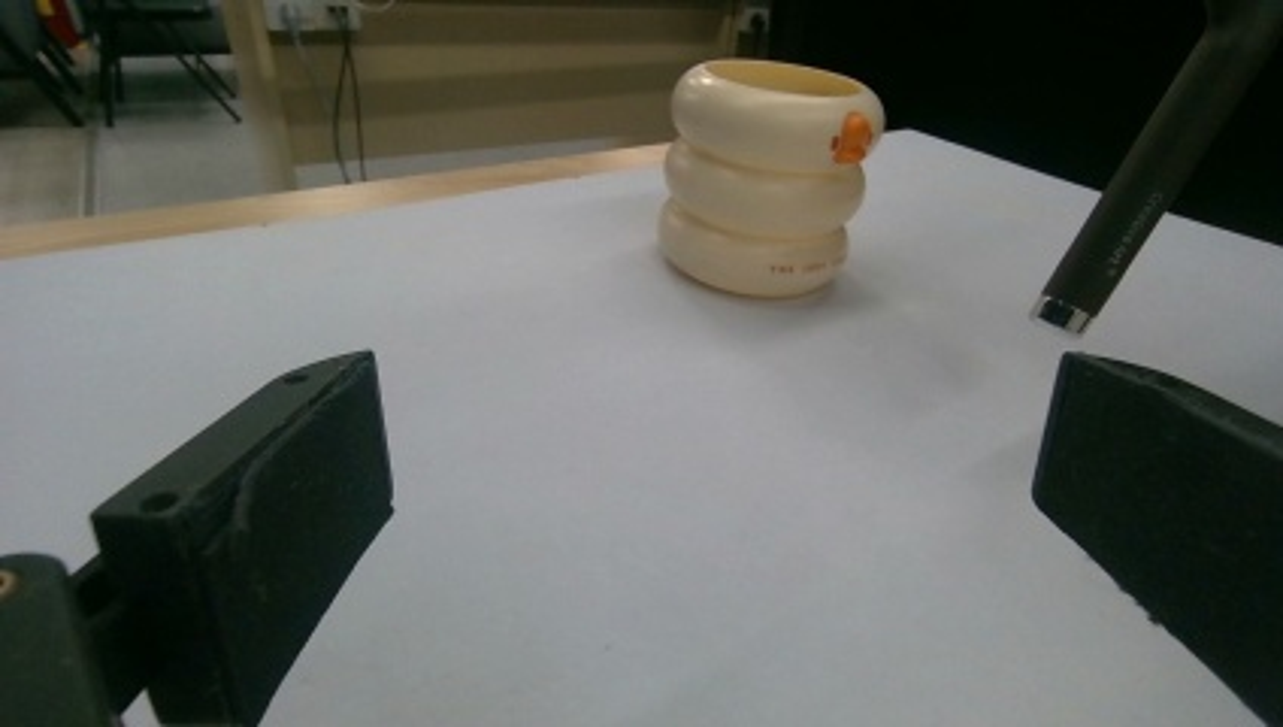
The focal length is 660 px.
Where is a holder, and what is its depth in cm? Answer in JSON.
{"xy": [764, 180], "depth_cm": 30.3}
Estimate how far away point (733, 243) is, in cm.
32.2
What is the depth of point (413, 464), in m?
0.221
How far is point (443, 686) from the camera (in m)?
0.160
